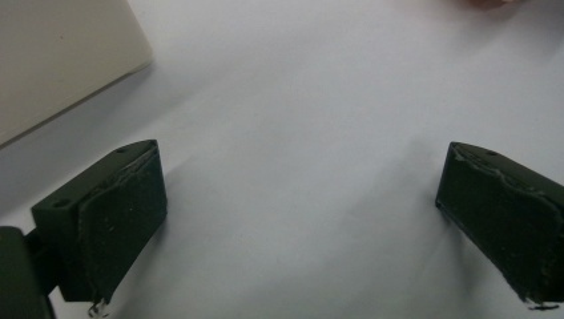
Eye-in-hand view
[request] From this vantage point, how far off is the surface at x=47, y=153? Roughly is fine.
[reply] 102 mm.
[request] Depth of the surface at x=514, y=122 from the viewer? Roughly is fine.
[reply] 112 mm.
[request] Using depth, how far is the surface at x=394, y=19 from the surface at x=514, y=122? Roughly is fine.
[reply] 67 mm.
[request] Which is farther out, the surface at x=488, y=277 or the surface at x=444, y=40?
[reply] The surface at x=444, y=40.
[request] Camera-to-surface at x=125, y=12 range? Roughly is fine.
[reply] 101 mm.
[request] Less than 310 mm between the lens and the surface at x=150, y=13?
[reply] Yes.
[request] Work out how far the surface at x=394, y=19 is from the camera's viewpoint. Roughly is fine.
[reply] 133 mm.
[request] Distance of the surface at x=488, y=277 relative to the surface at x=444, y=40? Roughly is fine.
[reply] 99 mm.
